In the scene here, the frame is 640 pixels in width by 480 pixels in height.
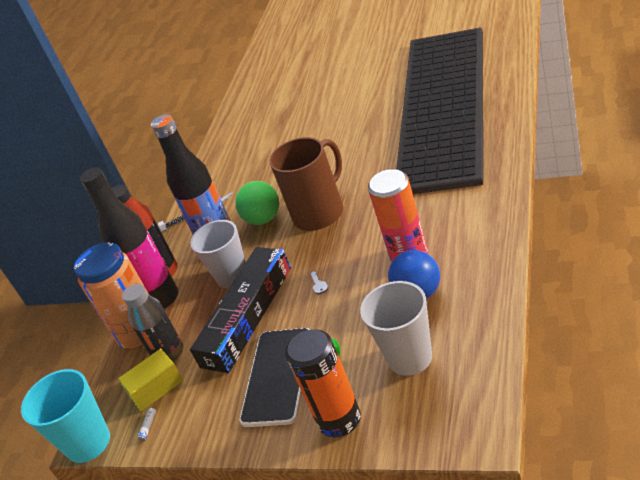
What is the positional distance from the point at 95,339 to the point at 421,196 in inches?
62.36

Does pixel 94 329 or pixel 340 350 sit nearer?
pixel 340 350

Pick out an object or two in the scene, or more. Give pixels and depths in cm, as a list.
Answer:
- mug (308, 183): 127.0 cm
- block (150, 379): 113.6 cm

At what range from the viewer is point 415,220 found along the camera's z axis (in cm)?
116.6

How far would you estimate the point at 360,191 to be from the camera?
1.365 metres

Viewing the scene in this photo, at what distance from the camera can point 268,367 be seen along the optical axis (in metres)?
1.133

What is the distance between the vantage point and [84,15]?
14.812 feet

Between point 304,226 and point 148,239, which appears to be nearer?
point 148,239

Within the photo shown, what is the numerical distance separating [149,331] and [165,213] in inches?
74.34

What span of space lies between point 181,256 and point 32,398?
35.0 cm

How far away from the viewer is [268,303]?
1228mm

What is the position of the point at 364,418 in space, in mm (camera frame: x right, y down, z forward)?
(52, 207, 1042)

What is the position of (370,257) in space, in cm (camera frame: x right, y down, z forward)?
(7.0, 2.4, 124.7)

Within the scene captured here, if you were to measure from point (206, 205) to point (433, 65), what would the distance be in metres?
0.508

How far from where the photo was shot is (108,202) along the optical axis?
3.872 feet

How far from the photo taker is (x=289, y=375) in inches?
43.84

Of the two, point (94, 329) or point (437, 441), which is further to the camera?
point (94, 329)

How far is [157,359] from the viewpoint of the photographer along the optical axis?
1160 mm
